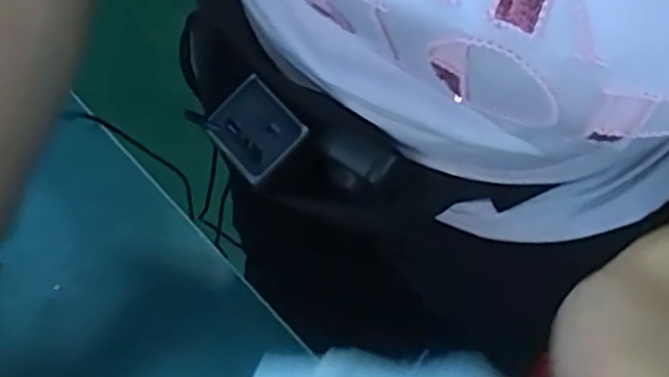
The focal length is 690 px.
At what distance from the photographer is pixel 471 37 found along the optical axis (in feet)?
0.667

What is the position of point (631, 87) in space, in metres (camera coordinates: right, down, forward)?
(0.083, -0.028, 0.189)

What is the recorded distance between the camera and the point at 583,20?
180mm

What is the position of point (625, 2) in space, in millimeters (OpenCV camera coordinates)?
(73, -46, 172)

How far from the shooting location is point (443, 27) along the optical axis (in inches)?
8.15

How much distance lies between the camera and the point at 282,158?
0.398 metres

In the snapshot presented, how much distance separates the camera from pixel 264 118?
0.401 metres

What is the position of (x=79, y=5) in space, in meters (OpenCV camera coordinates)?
(-0.128, -0.092, 0.358)

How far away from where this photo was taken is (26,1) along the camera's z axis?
33.4 cm

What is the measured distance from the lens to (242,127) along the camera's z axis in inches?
15.90

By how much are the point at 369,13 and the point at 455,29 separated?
0.031 metres

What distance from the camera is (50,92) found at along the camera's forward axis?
372 millimetres

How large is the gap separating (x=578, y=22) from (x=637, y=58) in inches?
0.72

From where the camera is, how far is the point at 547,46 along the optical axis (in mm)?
190
